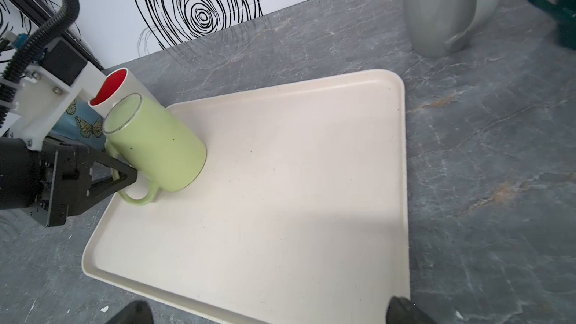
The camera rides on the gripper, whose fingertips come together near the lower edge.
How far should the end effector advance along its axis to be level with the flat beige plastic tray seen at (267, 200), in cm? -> 16.3 cm
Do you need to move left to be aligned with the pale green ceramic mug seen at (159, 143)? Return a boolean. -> True
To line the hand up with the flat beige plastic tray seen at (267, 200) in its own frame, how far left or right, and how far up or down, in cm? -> Left: 0.3 cm / down: 5.8 cm
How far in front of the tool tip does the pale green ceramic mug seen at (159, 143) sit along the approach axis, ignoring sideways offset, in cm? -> 20.8 cm
